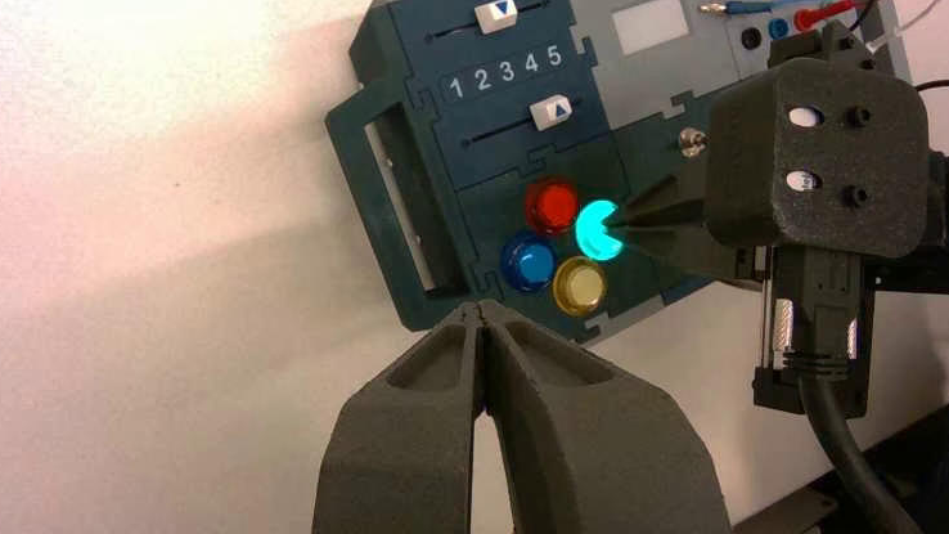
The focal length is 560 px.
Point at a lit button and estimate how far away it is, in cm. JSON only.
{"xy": [597, 233], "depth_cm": 30.8}
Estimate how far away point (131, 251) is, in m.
0.309
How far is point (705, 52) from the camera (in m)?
0.334
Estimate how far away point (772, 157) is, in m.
0.137
